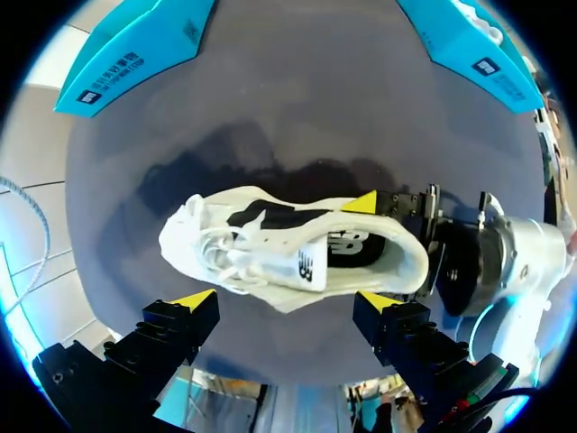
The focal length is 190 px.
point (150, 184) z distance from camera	245 millimetres
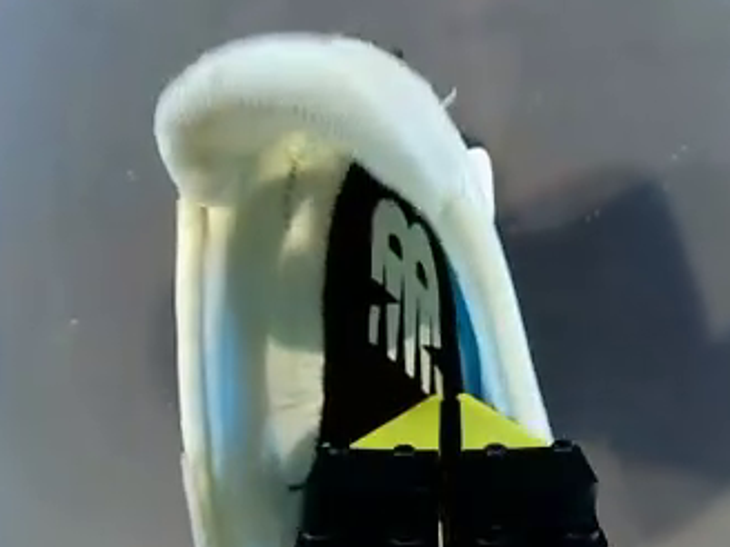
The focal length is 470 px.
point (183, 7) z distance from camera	181 millimetres
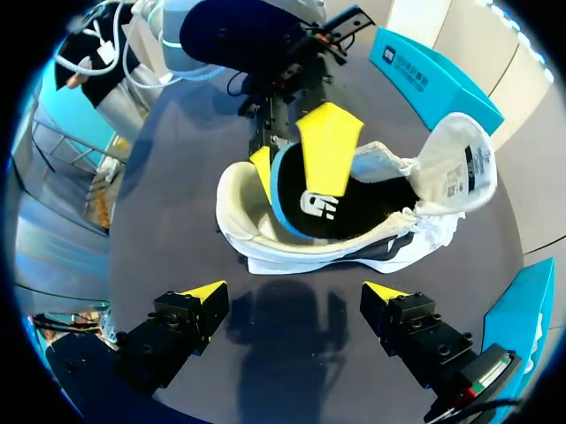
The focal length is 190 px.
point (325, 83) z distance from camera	72 millimetres
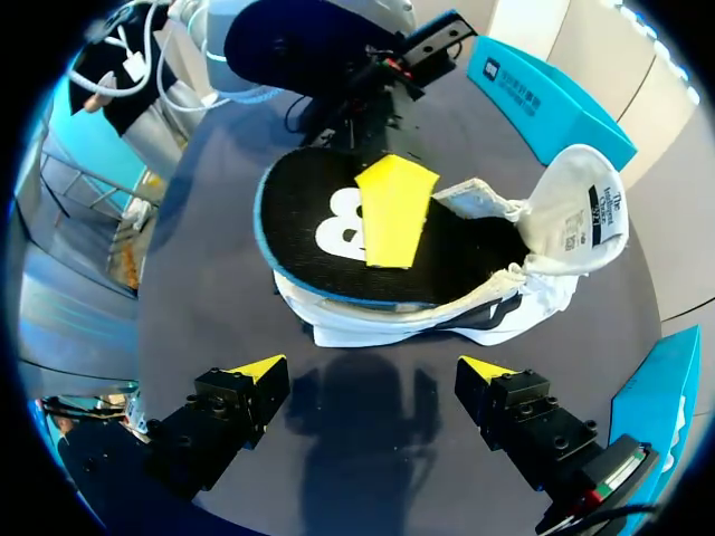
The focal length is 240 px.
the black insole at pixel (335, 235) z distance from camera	77 millimetres
